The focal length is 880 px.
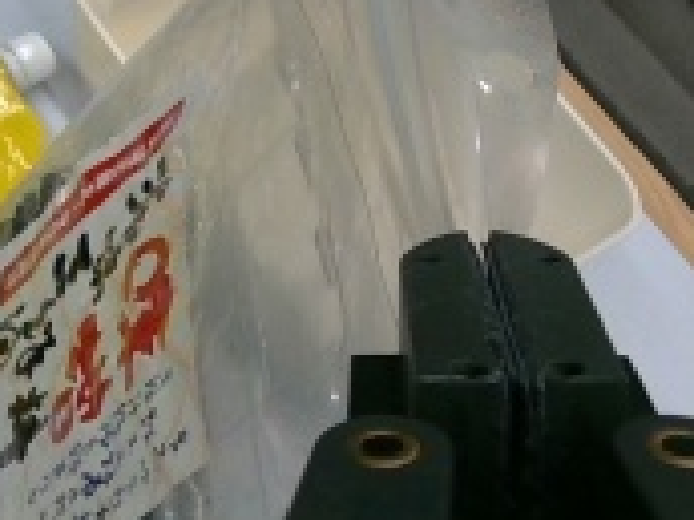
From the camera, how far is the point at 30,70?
371 millimetres

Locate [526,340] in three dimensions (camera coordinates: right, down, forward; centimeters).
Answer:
(1.8, 0.8, 8.6)

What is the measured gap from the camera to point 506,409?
0.079 meters

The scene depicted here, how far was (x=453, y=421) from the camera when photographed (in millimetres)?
79

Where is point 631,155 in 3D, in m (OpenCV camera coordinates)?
(0.182, -0.067, 0.550)

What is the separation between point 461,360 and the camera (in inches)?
3.21

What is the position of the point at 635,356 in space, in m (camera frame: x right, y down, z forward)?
(0.147, 0.049, 0.439)

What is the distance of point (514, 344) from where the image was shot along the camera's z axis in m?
0.088

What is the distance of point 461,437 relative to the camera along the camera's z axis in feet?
0.260

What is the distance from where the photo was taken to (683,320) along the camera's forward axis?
465 millimetres

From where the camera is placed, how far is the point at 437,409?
0.079m

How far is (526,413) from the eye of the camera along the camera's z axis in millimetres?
81
